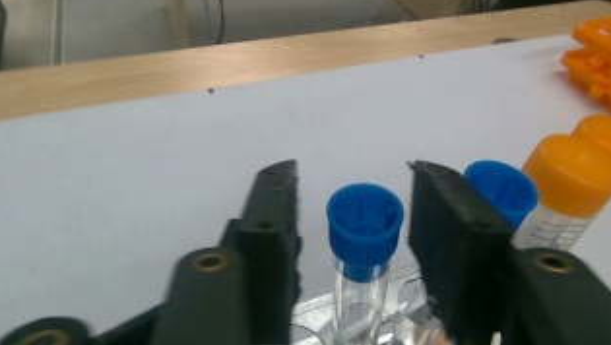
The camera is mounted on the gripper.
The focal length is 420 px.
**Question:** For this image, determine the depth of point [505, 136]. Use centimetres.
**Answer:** 32.4

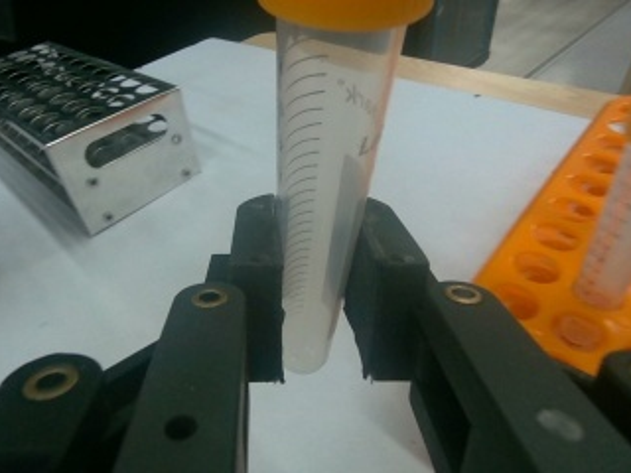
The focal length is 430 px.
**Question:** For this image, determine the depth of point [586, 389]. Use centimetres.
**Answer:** 6.7

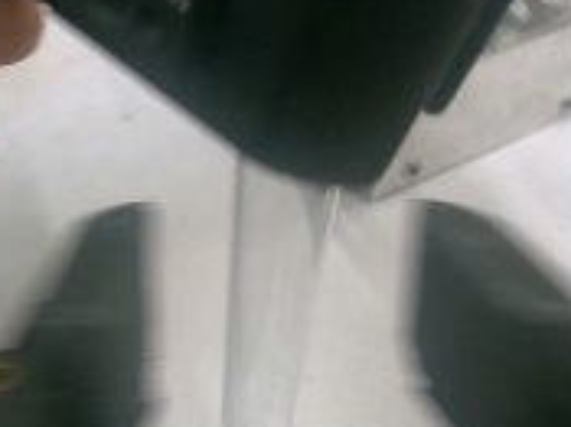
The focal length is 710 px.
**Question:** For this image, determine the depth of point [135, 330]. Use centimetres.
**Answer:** 7.6

